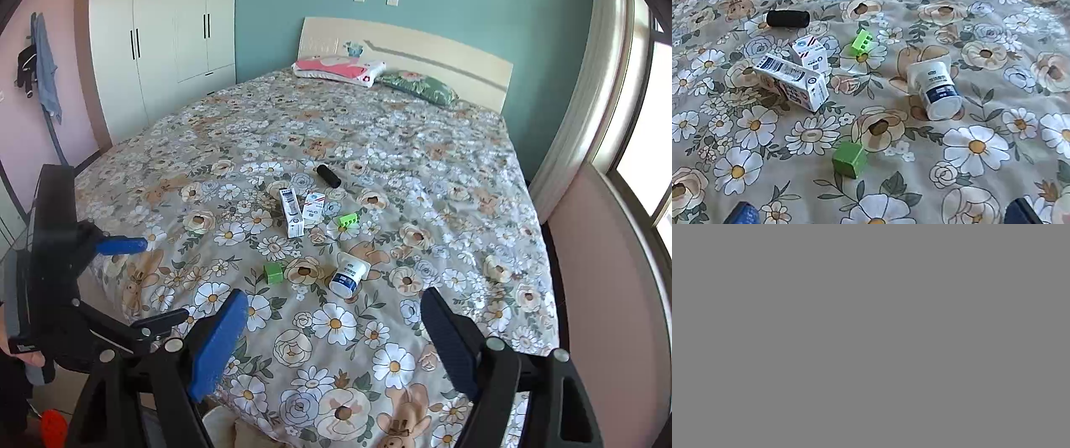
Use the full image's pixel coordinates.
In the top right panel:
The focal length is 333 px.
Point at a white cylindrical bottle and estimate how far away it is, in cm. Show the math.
Location: (936, 84)
Endpoints: (925, 61), (943, 119)
Apparent size = sqrt((943 - 925)**2 + (119 - 61)**2) = 61 px
True size ~ 8.1 cm
Distance = focal length * true size / apparent size = 333 * 8.1 / 61 = 44.2 cm
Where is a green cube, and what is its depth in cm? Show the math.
Location: (850, 160)
Endpoints: (844, 177), (853, 141)
Apparent size = sqrt((853 - 844)**2 + (177 - 141)**2) = 37 px
True size ~ 4.5 cm
Distance = focal length * true size / apparent size = 333 * 4.5 / 37 = 40.5 cm
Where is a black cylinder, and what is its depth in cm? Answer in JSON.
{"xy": [788, 19], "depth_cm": 59.7}
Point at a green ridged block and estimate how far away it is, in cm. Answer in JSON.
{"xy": [862, 41], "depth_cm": 54.3}
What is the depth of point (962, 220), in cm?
34.0
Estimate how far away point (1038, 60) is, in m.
0.49
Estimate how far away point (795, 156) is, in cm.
42.7
